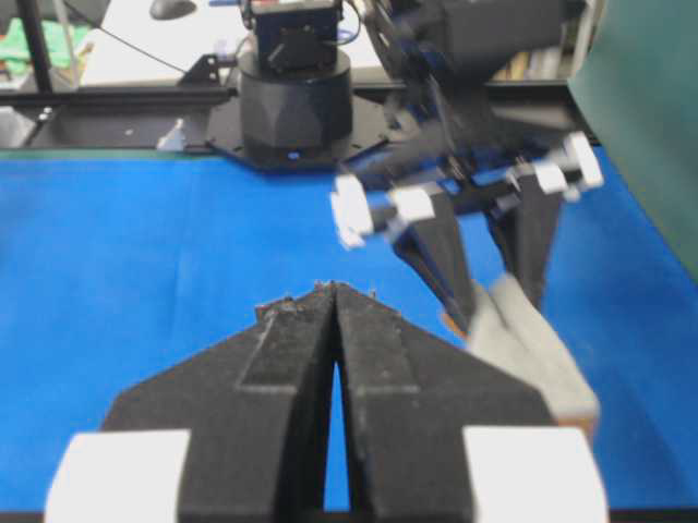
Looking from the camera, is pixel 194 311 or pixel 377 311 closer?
pixel 377 311

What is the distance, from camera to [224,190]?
2.350 feet

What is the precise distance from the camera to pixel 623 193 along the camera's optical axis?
0.726m

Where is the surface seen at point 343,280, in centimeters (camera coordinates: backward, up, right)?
(-60.4, -0.7, -0.1)

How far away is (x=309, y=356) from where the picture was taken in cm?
10.6

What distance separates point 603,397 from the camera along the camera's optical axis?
50.0 centimetres

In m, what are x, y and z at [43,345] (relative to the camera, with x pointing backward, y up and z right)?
(-0.533, -0.056, -0.227)

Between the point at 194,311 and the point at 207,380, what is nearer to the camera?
the point at 207,380

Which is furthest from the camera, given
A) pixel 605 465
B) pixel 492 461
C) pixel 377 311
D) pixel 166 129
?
pixel 166 129

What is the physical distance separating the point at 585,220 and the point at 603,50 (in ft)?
0.810

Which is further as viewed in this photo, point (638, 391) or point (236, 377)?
point (638, 391)

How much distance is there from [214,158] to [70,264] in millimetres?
216

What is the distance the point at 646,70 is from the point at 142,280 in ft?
1.724

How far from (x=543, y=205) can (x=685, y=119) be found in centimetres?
35.3

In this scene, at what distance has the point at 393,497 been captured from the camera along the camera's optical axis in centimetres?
7.6

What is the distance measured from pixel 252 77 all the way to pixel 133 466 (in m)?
0.686

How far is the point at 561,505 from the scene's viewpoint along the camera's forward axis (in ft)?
0.237

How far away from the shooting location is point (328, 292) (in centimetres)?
15.0

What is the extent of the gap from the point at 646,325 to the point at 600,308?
37mm

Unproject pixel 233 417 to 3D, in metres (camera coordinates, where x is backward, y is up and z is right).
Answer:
(-0.083, -0.017, -0.013)

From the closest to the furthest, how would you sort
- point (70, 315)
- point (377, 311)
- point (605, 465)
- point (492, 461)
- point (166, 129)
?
point (492, 461)
point (377, 311)
point (605, 465)
point (70, 315)
point (166, 129)

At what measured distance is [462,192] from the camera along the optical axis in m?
0.376

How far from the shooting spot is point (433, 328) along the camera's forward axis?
21.90 inches
